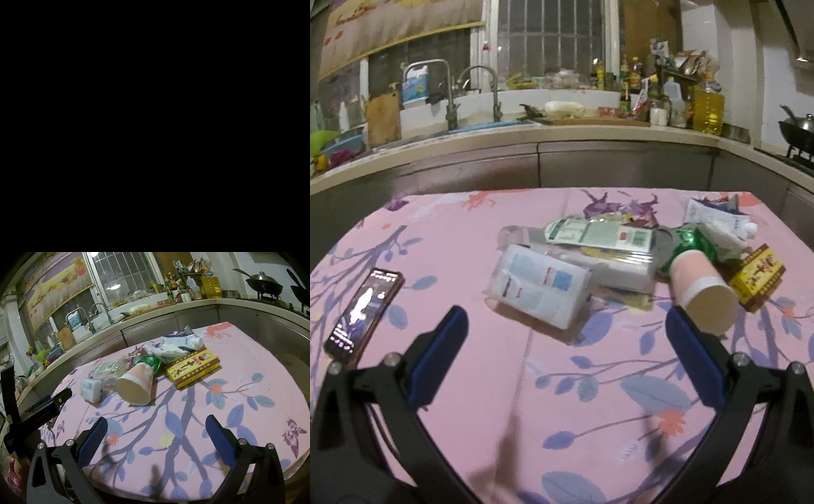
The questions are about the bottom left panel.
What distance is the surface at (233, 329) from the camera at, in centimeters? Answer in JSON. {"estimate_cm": 37.3}
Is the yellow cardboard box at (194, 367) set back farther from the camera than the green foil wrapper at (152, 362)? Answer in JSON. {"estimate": false}
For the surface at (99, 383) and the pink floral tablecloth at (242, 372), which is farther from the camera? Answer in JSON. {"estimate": "surface at (99, 383)"}
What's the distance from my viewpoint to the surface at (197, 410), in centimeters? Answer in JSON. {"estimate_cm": 19.8}
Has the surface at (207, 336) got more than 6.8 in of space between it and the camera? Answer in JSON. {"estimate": true}
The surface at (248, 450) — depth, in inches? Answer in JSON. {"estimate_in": 2.1}
